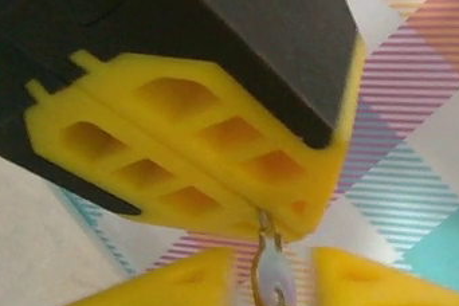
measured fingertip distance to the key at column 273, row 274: 0.004 meters
